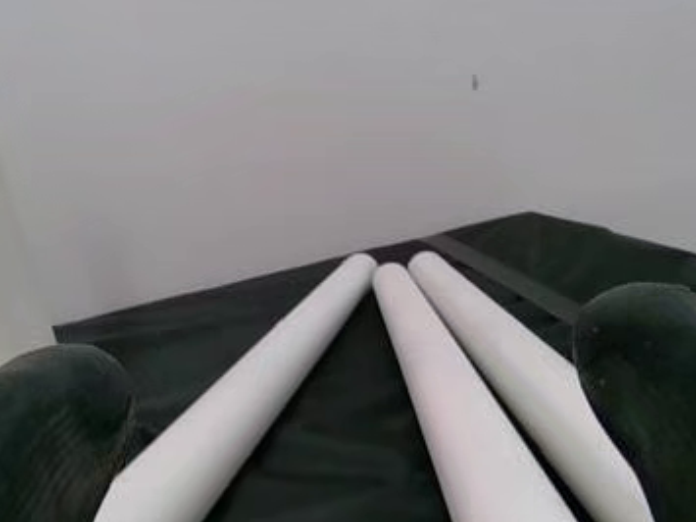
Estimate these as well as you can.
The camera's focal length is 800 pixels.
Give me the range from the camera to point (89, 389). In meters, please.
0.084 m

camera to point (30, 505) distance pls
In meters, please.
0.067 m

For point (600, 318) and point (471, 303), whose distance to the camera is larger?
point (471, 303)

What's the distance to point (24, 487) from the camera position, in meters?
0.066 m

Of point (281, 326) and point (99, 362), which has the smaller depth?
point (99, 362)

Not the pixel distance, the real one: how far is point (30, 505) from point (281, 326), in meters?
0.296 m

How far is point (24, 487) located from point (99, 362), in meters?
0.027 m

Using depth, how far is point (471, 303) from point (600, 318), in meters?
0.273 m

